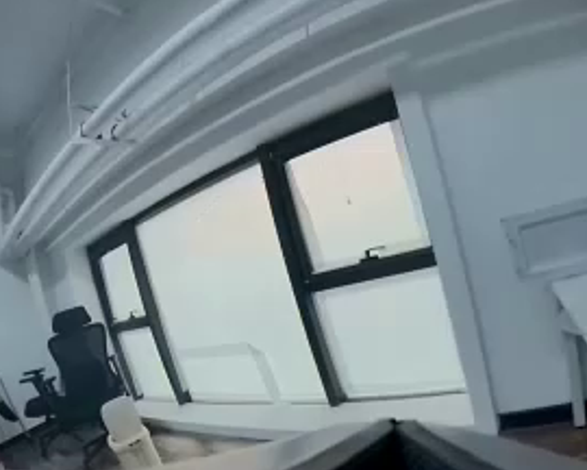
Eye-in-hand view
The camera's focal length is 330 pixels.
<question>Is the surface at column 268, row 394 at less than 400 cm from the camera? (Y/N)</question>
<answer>Y</answer>
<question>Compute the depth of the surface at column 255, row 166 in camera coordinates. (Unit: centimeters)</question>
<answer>roughly 217.9 cm</answer>
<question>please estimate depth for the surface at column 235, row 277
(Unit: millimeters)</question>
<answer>roughly 2369 mm</answer>
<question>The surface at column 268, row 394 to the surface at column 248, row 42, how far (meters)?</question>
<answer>roughly 2.206 m</answer>
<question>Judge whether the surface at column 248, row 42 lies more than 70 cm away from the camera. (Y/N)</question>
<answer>Y</answer>
